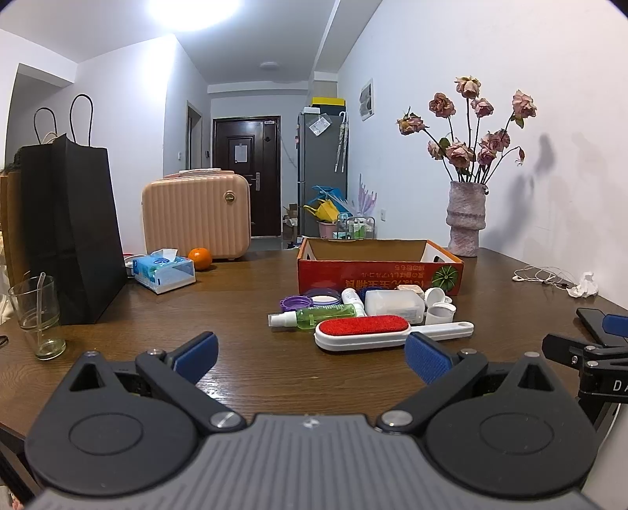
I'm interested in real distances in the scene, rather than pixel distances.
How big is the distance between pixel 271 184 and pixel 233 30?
2.78 m

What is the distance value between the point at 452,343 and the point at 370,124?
2.38 meters

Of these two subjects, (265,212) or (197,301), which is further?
(265,212)

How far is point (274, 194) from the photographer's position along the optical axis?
4918 millimetres

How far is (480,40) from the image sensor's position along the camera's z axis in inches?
30.86

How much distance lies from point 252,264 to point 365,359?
47.8 cm

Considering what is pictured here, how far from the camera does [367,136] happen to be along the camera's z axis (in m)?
2.45

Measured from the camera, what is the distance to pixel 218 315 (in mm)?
462

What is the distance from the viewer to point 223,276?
65.8 centimetres

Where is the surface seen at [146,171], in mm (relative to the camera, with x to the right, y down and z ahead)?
(-1685, -925, 2528)

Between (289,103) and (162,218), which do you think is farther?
(289,103)

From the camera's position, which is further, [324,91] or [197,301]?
[324,91]

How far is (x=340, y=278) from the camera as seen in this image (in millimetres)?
534

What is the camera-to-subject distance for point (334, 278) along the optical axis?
21.02 inches

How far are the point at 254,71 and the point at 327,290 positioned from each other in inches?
172.60

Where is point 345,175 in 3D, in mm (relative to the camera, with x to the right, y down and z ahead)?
(378, -1003, 3272)

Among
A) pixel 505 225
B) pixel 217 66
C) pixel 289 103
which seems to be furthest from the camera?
pixel 289 103

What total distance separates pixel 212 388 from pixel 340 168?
3.23m

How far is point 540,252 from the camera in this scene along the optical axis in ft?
2.36

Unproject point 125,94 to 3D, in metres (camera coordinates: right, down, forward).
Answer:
(-1.986, -1.782, 2.250)

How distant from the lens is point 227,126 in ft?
14.74

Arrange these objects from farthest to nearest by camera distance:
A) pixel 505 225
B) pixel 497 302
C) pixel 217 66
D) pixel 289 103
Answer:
1. pixel 289 103
2. pixel 217 66
3. pixel 505 225
4. pixel 497 302

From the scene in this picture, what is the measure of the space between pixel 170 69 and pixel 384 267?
10.422 ft
